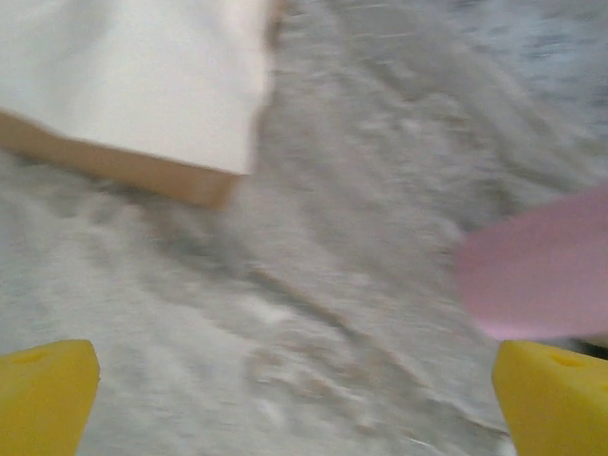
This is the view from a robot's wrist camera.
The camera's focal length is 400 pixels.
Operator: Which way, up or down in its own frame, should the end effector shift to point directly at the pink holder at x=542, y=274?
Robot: In gripper coordinates, the vertical direction toward the pink holder at x=542, y=274 is down.
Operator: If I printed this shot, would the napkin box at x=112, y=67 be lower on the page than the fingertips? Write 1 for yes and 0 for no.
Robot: 0.
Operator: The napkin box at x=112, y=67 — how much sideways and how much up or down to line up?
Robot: 3.9 inches to the left and 2.0 inches up, roughly.
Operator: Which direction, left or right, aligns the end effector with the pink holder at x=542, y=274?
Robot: Right.
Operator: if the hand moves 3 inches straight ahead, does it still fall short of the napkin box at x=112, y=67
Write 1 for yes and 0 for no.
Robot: 1
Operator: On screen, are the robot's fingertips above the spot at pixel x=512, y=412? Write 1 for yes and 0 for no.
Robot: 1.
